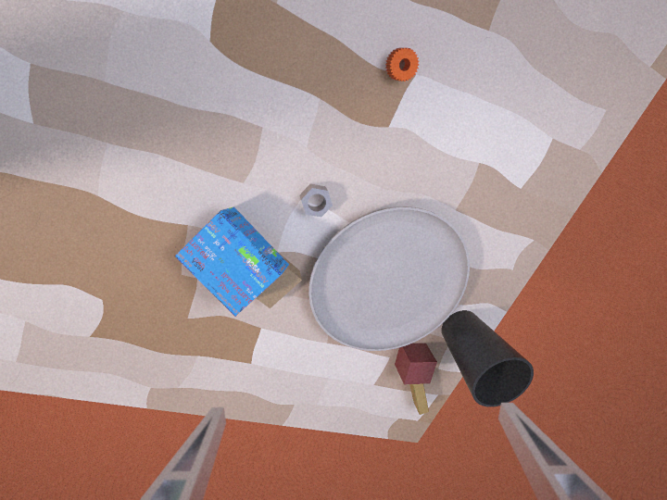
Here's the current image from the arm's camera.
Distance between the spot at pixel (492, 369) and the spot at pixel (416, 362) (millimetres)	85 mm
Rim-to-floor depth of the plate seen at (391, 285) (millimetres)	13 mm
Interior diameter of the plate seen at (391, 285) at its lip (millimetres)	169 mm
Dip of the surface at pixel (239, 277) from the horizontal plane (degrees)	21°
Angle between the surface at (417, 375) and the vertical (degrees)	90°
